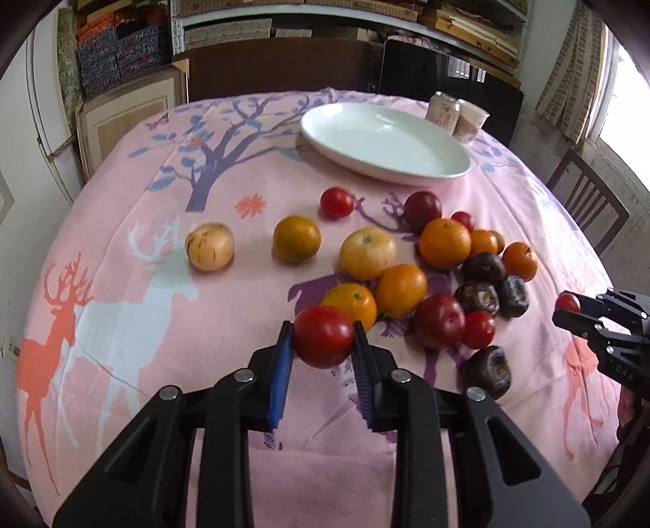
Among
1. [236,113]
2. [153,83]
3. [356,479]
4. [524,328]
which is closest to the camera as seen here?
[356,479]

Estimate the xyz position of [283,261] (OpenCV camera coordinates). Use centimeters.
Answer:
(-3.1, -0.5, 20.2)

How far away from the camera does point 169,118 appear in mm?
391

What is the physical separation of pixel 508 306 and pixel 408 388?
180 mm

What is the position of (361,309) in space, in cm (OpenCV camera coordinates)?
(2.4, 2.5, 14.7)

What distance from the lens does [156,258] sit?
0.619 ft

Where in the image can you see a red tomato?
(322, 336)

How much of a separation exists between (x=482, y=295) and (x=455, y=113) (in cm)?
39.0

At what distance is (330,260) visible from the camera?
0.206 m

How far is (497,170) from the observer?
35.7 centimetres

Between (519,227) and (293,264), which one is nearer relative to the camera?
(293,264)

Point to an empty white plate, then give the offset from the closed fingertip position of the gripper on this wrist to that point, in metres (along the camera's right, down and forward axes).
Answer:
(386, 142), offset (0.102, -0.230, 0.216)

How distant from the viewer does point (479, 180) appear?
0.326 m

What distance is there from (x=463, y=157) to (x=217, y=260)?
0.355 meters

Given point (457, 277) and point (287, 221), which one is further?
point (457, 277)

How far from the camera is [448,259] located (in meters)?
0.189

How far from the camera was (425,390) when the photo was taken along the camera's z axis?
0.062 metres

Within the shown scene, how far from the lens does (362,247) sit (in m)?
0.177

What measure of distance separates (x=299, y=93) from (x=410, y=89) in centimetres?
227.1
